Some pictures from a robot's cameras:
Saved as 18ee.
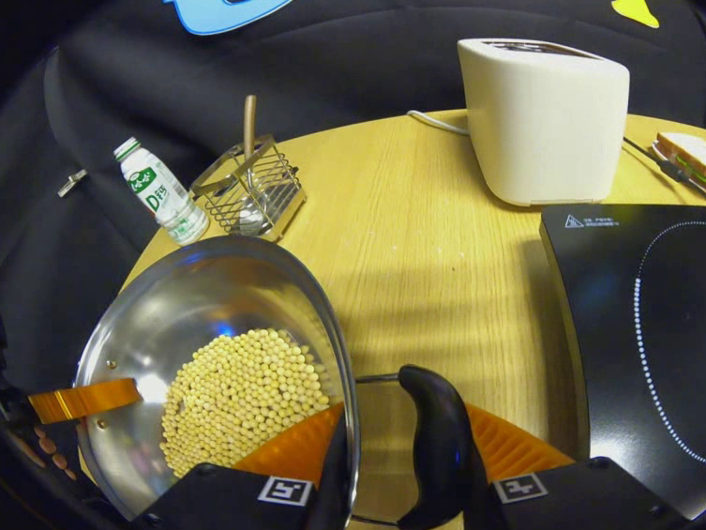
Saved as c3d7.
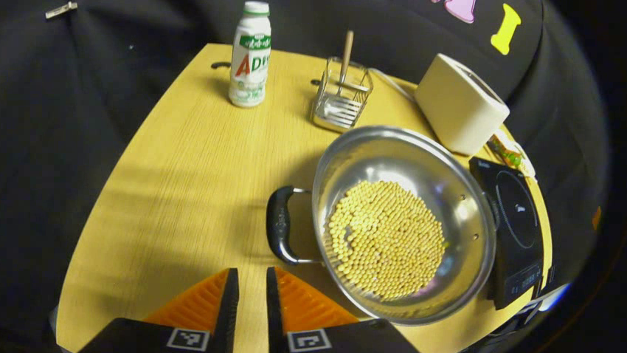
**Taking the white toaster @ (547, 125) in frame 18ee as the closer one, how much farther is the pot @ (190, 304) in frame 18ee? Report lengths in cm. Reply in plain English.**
Looks like 6.6 centimetres.

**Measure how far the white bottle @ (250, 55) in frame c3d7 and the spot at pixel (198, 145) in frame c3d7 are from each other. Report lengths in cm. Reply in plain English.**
It's about 16.3 centimetres.

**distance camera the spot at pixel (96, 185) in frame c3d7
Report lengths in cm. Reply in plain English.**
Somewhere near 48.0 centimetres.

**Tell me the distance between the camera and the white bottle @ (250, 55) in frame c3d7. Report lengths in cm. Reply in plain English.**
Approximately 28.4 centimetres.

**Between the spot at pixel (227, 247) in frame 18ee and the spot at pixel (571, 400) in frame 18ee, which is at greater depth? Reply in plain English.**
The spot at pixel (227, 247) in frame 18ee sits farther back.

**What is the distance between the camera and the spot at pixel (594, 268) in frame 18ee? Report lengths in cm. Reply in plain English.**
Depth: 13.1 centimetres.

